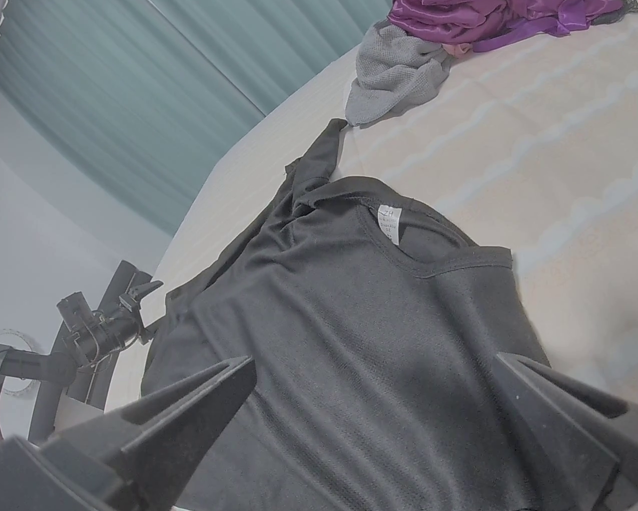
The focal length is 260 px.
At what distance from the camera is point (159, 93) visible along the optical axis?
145.0 centimetres

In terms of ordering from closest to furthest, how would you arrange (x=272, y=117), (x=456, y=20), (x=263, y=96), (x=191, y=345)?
(x=456, y=20) → (x=191, y=345) → (x=272, y=117) → (x=263, y=96)

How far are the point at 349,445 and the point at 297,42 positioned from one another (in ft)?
5.457

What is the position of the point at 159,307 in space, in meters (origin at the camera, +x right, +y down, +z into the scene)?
(-0.434, 0.144, 0.662)

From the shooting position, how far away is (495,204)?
155 mm

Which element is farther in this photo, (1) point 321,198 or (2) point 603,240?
(1) point 321,198

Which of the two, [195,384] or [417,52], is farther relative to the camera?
[417,52]

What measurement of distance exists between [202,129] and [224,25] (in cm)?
71.5

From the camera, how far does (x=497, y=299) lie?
0.124 meters

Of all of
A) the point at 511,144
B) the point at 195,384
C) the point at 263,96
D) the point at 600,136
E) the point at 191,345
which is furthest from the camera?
the point at 263,96

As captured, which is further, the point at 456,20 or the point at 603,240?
the point at 456,20

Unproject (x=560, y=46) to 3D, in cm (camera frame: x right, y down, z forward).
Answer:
(27.1, -24.3, 15.9)

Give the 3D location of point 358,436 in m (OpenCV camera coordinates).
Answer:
(0.020, 0.112, 0.142)

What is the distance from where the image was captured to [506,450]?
8.5 cm

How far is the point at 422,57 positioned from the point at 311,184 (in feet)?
0.754

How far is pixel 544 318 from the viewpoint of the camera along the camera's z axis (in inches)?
4.08

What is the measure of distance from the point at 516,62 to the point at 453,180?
202 mm

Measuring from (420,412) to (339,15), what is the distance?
1.640 metres

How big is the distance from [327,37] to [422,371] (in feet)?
5.287

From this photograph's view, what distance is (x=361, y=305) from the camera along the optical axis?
19.5 cm

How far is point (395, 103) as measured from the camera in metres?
0.295

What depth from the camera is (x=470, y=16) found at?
0.207 meters

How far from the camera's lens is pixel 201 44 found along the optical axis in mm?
1202
